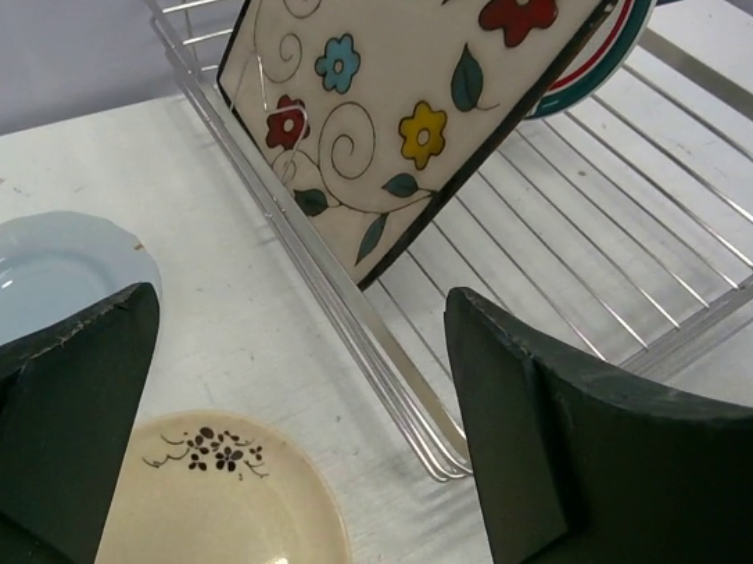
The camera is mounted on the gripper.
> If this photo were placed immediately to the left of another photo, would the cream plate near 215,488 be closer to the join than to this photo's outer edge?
No
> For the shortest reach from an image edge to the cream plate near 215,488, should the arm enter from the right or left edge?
Left
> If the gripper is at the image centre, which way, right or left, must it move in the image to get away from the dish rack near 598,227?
Left
